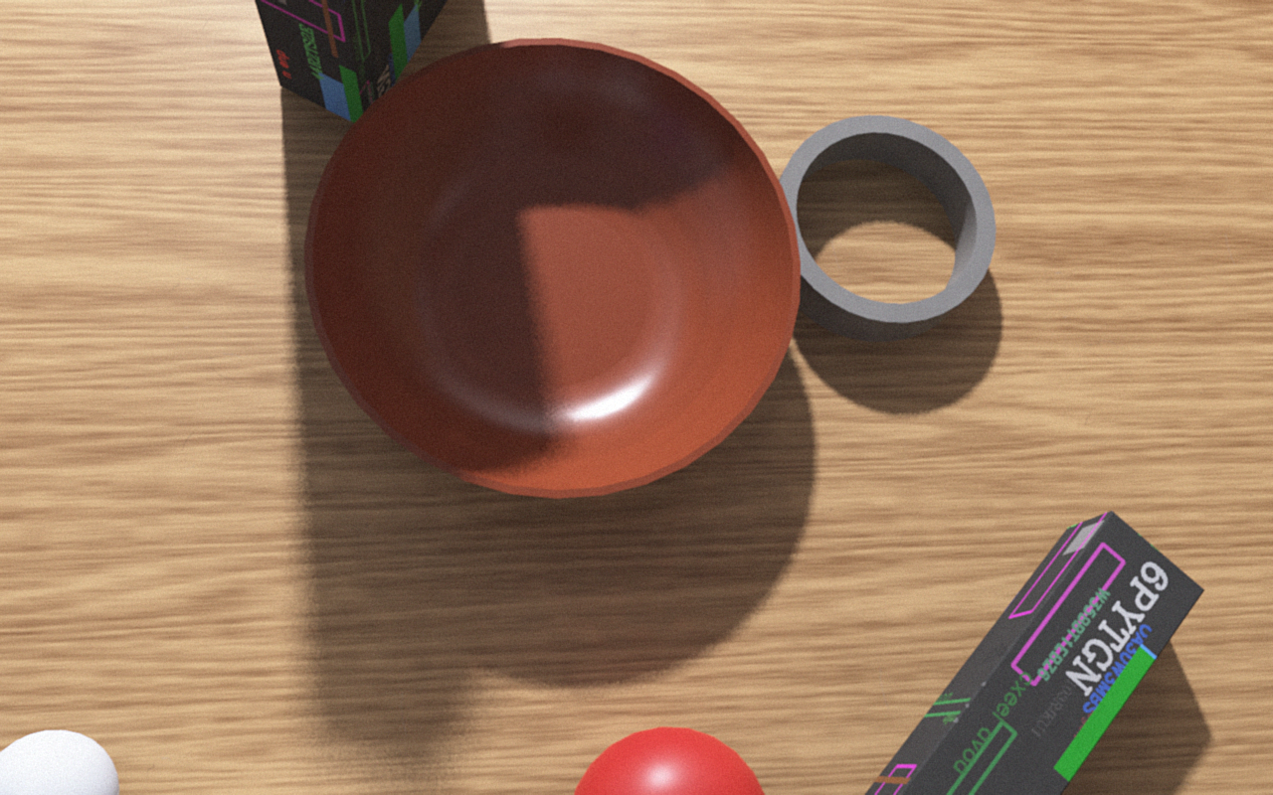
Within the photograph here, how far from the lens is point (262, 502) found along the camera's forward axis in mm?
453

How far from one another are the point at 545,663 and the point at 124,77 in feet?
0.959

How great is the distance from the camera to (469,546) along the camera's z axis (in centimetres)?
45.8

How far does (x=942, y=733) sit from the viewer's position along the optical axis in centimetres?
42.5

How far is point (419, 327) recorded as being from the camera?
0.472 meters

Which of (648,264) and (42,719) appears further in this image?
(648,264)

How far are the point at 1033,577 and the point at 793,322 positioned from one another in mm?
141

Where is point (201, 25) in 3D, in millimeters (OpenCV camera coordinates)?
(-182, -155, 505)

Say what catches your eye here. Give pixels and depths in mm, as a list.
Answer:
- bowl (552, 267): 489 mm

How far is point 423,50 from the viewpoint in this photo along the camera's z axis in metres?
0.515

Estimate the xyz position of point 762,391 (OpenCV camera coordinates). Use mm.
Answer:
(46, -2, 442)

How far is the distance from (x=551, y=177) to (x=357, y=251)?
0.088 meters

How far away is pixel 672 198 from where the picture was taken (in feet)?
1.624

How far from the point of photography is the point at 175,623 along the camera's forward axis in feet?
1.434

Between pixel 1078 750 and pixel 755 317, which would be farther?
pixel 755 317

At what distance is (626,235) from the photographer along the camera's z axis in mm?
497

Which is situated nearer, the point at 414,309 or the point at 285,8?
the point at 285,8

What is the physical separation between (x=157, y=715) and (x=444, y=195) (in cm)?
22.2
